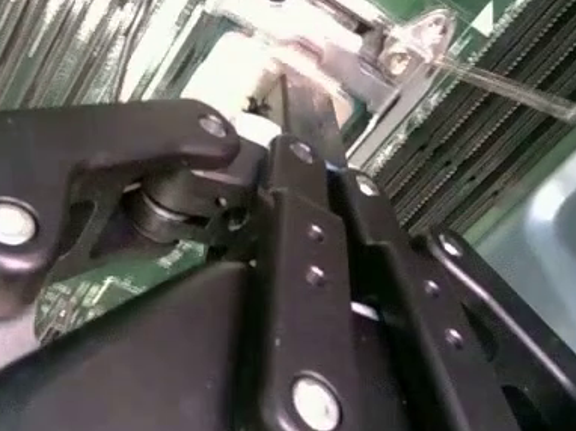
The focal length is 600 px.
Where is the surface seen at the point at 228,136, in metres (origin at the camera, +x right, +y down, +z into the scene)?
(-0.011, -0.015, 0.113)

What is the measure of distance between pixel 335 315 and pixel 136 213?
1.81 inches

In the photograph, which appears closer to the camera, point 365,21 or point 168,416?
point 168,416

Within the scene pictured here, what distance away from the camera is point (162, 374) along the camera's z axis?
0.066m

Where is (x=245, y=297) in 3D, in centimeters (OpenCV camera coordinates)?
(-0.6, 1.1, 8.3)

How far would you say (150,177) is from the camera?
10.5 centimetres

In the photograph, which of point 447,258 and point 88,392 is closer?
point 88,392

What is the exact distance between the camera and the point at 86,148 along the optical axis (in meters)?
0.086

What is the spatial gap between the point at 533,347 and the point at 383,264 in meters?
0.030

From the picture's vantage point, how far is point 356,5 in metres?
0.155

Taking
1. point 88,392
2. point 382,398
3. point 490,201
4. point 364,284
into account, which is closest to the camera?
point 88,392

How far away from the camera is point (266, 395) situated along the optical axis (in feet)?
0.205

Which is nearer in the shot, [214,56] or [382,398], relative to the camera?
[382,398]

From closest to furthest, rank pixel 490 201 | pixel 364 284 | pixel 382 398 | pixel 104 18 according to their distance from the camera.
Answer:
pixel 382 398 → pixel 364 284 → pixel 104 18 → pixel 490 201

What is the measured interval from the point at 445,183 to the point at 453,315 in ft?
0.341

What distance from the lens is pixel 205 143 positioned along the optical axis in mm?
106

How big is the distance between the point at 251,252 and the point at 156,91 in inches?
3.28

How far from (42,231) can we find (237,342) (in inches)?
1.07

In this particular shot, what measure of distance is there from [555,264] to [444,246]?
7.8cm

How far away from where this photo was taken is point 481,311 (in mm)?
113

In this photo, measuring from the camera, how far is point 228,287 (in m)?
0.084

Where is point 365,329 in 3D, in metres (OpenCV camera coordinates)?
(0.012, 0.017, 0.093)

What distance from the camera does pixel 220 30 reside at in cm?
15.4
